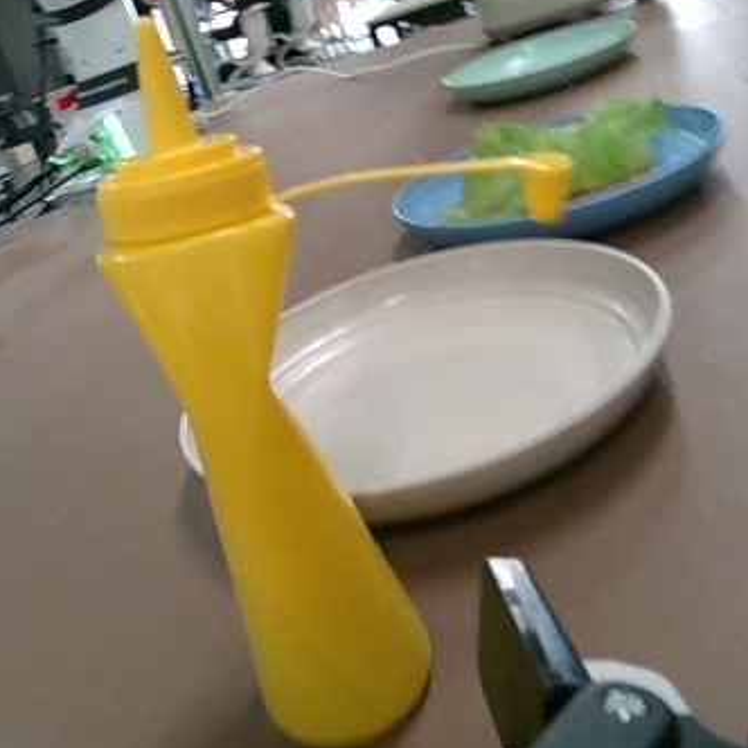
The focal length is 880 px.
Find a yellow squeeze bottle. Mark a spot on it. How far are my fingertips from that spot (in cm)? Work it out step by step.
Where the fingertips would meet: at (232, 576), depth: about 16.4 cm
Yellow squeeze bottle: at (242, 435), depth: about 18.6 cm
Forward = object depth - fingertip depth = 18.6 - 16.4 = 2.2 cm
Right of the fingertips: about 0.1 cm
Down from the fingertips: about -2.2 cm
Straight-line distance = sqrt(forward^2 + right^2 + down^2) = sqrt(2.2^2 + 0.1^2 + (-2.2)^2) = 3.1 cm
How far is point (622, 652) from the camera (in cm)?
21.0
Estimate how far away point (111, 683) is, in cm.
26.1
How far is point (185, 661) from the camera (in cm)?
26.0
